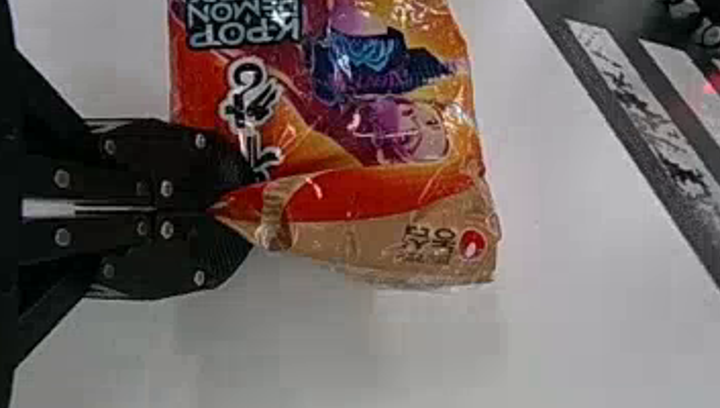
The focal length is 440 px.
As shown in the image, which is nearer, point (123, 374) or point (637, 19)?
point (123, 374)

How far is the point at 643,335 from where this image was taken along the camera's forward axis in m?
0.298

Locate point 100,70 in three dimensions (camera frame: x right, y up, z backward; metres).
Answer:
(-0.149, 0.077, -0.265)

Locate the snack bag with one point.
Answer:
(362,96)

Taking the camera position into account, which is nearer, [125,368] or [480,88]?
[125,368]

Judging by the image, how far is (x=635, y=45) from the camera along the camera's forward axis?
2737 mm

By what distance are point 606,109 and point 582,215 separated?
2101 mm

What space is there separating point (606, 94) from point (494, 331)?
7.770 feet

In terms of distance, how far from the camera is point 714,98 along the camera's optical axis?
2782 millimetres

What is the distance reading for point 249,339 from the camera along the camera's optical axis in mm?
209

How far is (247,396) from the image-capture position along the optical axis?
0.195 metres

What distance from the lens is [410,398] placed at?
0.217 m

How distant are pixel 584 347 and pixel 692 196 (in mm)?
2209

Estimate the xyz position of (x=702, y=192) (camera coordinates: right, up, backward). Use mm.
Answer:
(1668, 55, -2026)

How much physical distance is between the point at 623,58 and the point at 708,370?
2.791 m

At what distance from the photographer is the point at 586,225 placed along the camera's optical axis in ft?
1.114

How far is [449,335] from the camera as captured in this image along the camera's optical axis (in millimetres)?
244

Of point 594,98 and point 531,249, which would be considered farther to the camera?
point 594,98
